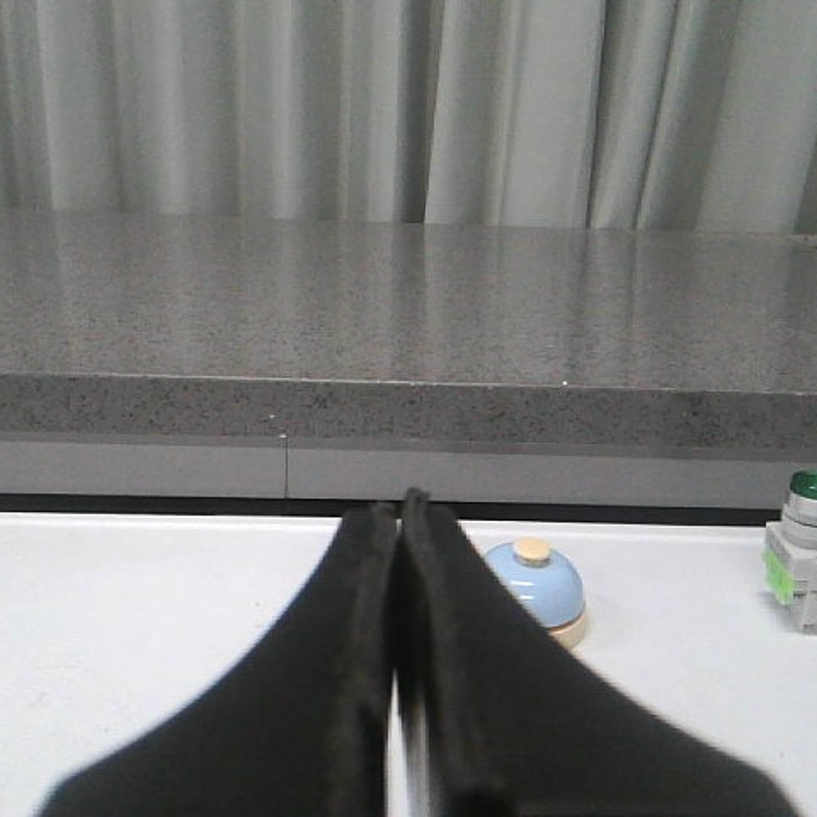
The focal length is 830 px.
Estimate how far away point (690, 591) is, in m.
0.480
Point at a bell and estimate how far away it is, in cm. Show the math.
Position in the image: (535, 588)
Opposite edges: (508, 543), (584, 623)
Size in pixels = sqrt((584 - 508)^2 + (623 - 543)^2) = 110 px
Actual size ≈ 5.6 cm
Distance = focal length * actual size / size in pixels = 830 * 5.6 / 110 = 42.3 cm
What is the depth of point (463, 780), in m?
0.061
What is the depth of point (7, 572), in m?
0.483
